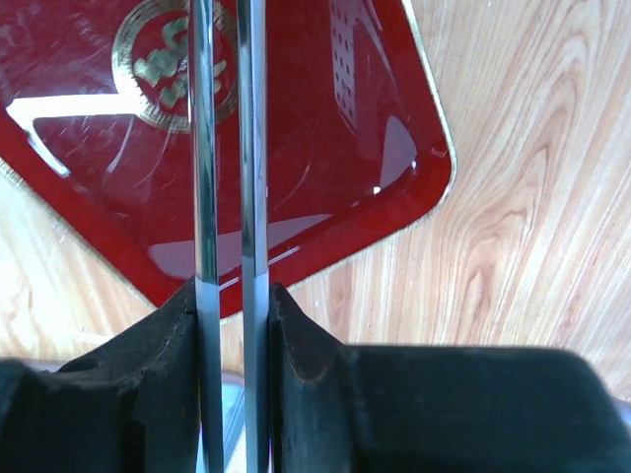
Would a 10 cm advance of the TCP along its approach vector fall short of the glossy red tray at (56, 74)?
no

How far left or right should I steer the arm to line up with the glossy red tray at (56, 74), in centimetres? Just the number. Positive means left.
7.3

